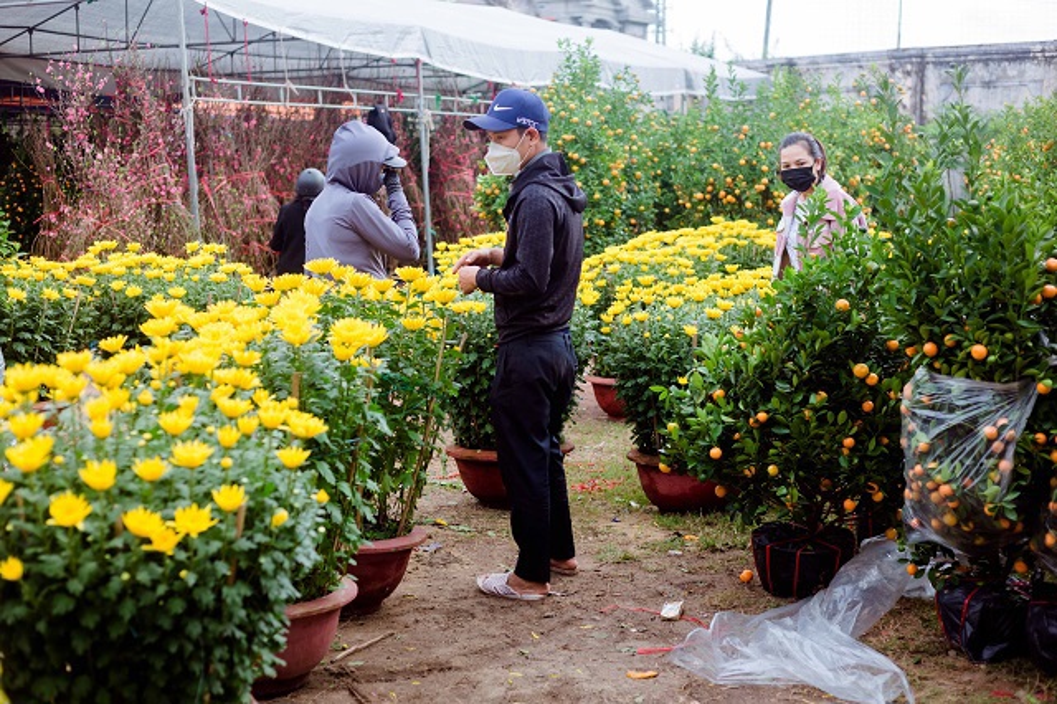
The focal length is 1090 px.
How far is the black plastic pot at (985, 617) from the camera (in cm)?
381.2
